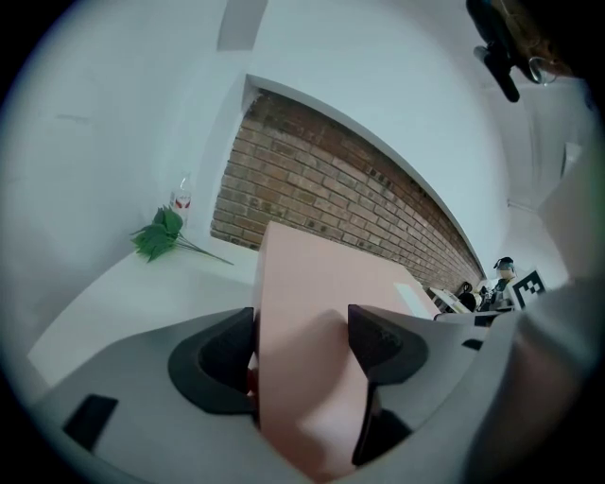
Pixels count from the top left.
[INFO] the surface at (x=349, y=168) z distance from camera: 0.69 m
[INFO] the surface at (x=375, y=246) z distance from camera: 0.91 m
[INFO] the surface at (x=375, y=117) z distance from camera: 0.47 m
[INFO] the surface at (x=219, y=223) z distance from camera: 0.70 m
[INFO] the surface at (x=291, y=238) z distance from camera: 0.14 m
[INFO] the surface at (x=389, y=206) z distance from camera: 0.82 m
